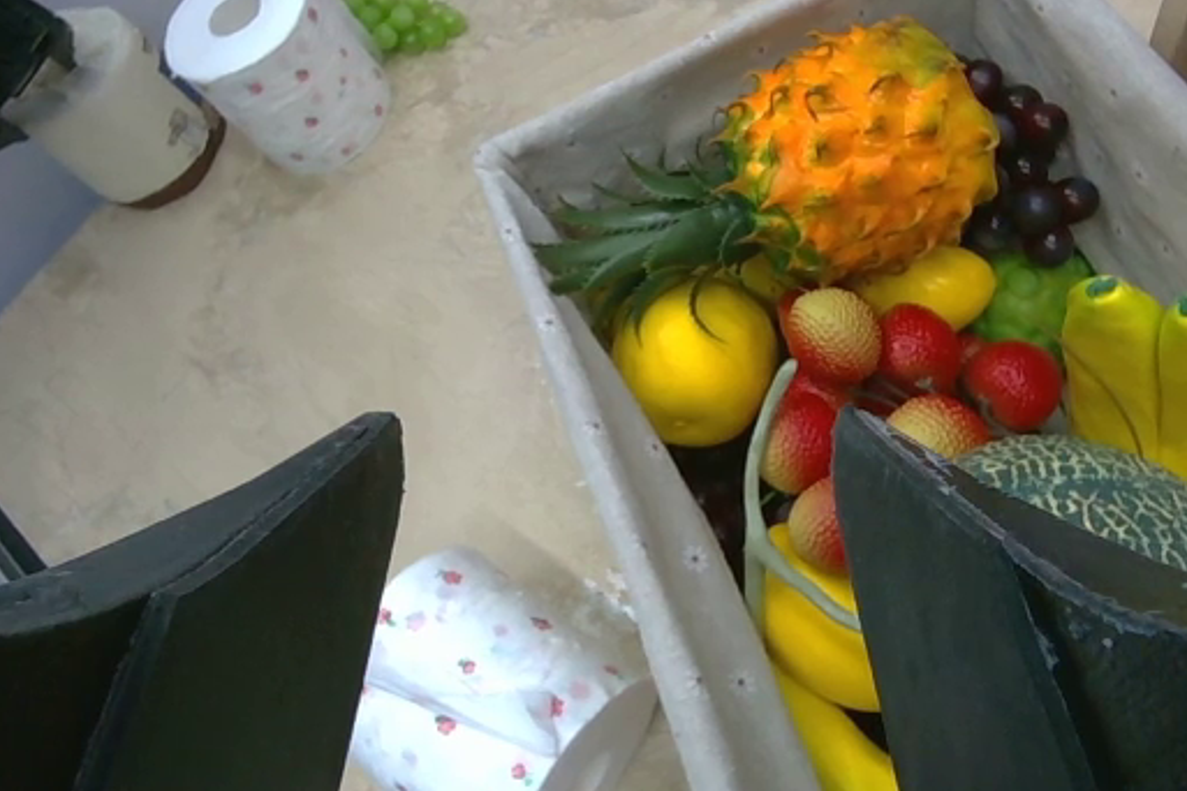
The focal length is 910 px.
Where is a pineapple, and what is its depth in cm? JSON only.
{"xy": [852, 165], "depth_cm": 33.5}
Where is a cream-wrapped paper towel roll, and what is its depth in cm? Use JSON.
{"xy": [498, 727], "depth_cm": 36.5}
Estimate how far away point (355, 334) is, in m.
0.604
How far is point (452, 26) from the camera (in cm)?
68.5
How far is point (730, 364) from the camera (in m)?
0.398
